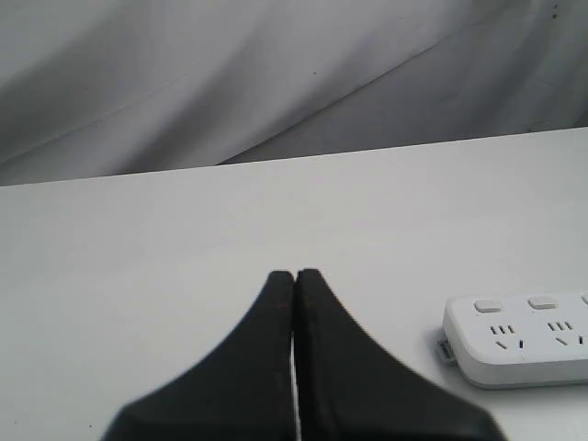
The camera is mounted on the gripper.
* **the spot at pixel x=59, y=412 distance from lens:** 12.9 inches
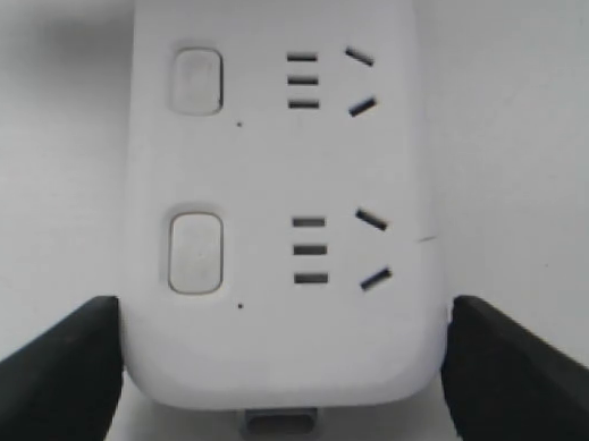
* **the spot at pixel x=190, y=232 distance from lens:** 4.9 inches
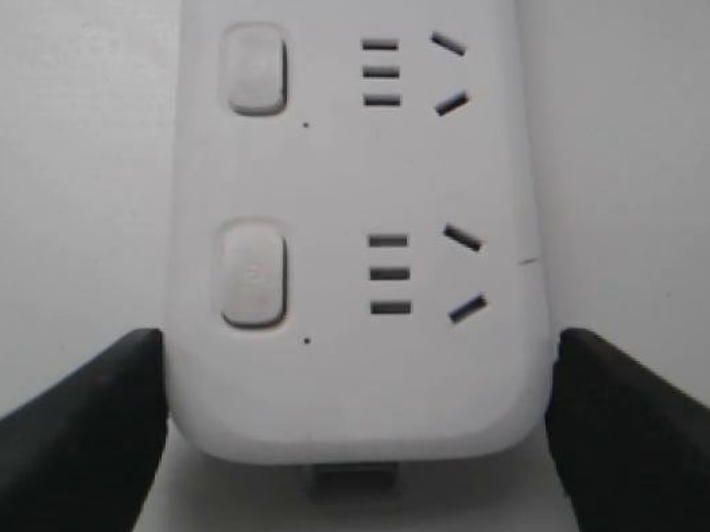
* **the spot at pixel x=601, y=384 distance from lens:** 4.1 inches
